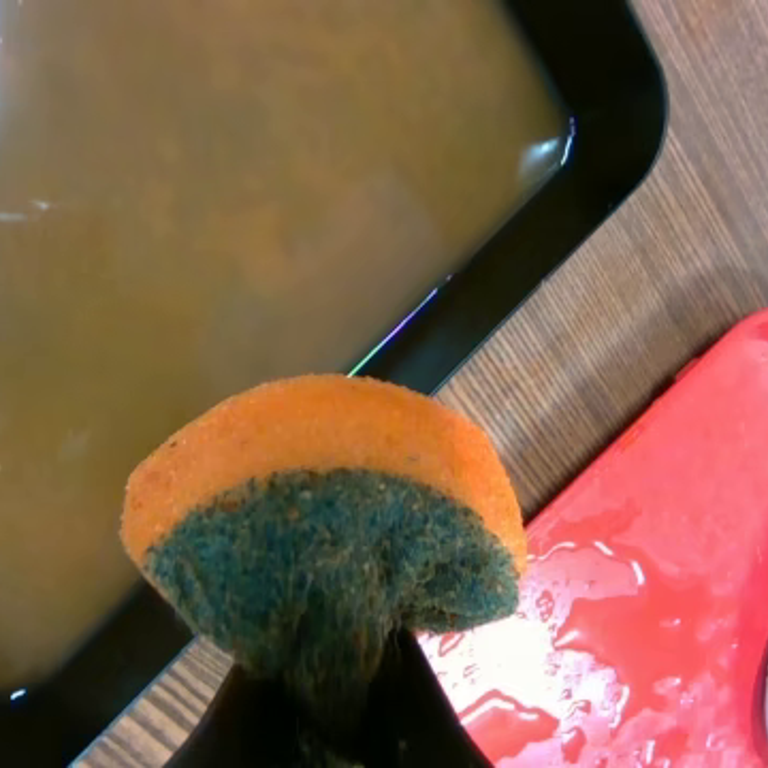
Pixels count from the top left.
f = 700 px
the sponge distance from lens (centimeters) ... 7.0
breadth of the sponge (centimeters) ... 4.0
